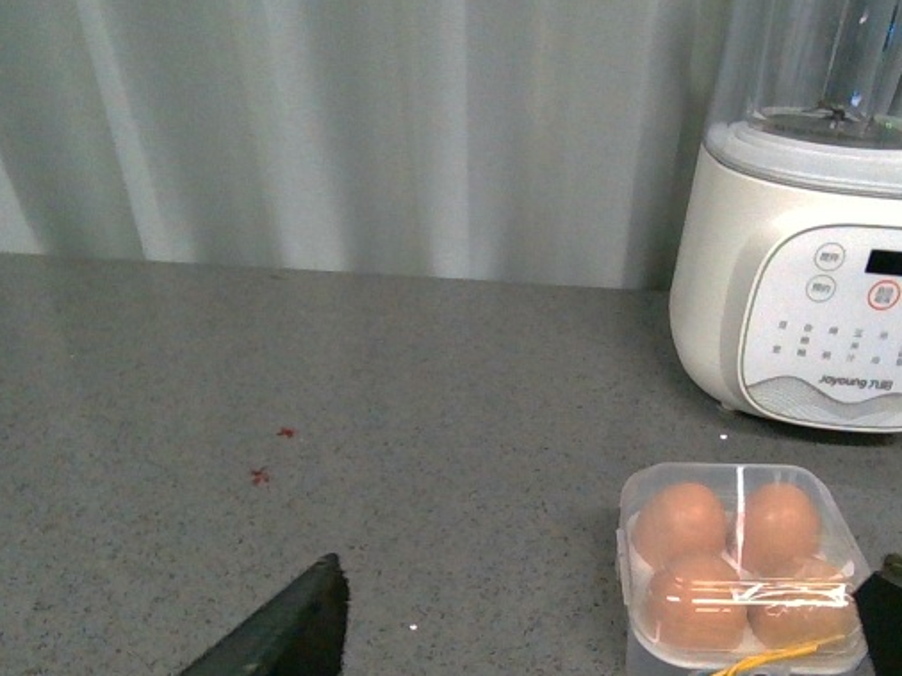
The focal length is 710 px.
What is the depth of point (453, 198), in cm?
66.7
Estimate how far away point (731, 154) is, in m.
0.430
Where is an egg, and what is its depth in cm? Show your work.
Position in the image: (680, 523)
Opposite edges: (633, 534), (725, 512)
Apparent size = √((725 - 633)² + (534 - 512)²) = 95 px
True size ≈ 4.3 cm
Distance from the camera = focal length · true size / apparent size = 710 · 4.3 / 95 = 32.1 cm
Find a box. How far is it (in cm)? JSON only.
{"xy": [705, 612], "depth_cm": 27.0}
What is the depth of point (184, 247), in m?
0.719
